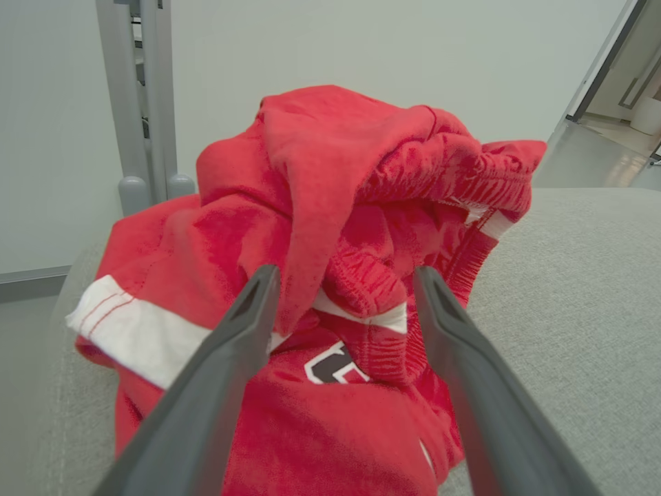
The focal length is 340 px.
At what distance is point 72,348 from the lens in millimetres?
185

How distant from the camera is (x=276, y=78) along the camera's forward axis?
49.2 centimetres

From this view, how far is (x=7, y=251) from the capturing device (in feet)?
1.57

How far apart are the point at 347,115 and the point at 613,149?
135.02 inches

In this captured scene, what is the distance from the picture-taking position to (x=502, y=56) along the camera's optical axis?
63.1cm

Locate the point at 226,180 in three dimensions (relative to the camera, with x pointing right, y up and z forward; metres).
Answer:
(-0.042, 0.027, 0.138)

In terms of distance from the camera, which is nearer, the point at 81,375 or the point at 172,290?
the point at 172,290

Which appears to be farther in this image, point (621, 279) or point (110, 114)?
point (110, 114)

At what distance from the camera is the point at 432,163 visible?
0.11 metres

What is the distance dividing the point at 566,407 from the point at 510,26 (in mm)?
677

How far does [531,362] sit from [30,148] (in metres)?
0.58

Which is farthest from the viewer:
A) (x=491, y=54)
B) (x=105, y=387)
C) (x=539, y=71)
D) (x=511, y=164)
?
(x=539, y=71)

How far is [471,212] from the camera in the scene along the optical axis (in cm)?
14.0

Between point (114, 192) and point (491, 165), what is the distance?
0.54m

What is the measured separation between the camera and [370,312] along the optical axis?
0.378ft

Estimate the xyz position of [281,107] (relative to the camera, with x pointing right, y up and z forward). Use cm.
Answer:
(-2.4, 7.0, 16.7)

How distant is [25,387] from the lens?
0.44m

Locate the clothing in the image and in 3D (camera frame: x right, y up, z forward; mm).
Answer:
[334,166], at (1, 24, 100)
